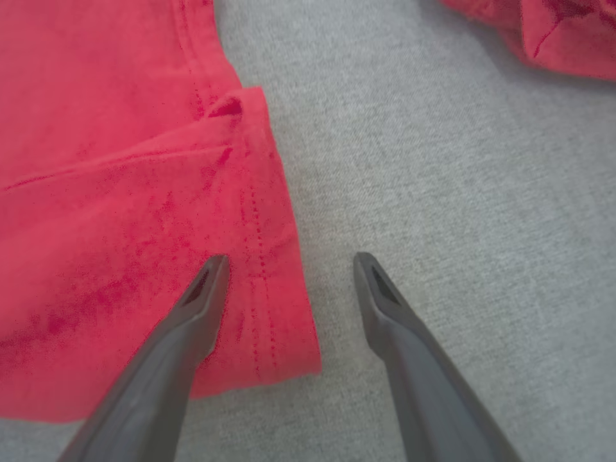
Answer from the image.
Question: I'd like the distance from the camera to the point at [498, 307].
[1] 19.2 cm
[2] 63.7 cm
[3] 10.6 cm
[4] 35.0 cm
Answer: 3

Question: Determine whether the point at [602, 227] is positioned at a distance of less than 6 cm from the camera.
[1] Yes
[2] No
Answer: 2

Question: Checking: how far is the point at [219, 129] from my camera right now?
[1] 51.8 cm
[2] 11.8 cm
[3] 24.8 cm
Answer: 2

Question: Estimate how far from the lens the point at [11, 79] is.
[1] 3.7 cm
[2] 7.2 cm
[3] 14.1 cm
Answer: 3

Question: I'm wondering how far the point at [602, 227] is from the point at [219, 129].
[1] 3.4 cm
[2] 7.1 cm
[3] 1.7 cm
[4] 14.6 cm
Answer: 4

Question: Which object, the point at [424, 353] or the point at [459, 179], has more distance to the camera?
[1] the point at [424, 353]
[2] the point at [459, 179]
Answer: 2

